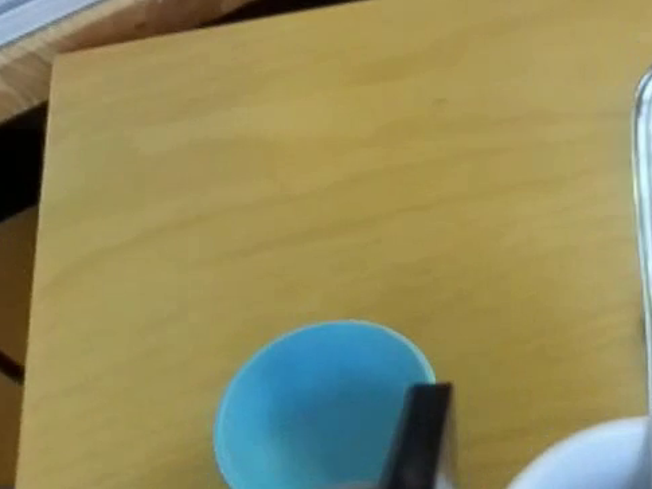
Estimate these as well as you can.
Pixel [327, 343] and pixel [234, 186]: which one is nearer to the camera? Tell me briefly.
Looks like pixel [327, 343].
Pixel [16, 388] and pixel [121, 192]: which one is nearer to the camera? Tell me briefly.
Looks like pixel [121, 192].
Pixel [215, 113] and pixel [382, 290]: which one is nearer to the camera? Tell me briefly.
Looks like pixel [382, 290].
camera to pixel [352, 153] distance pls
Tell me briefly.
0.426 m from the camera.
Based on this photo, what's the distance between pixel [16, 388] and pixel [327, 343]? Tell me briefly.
It comes to 1.058 m.
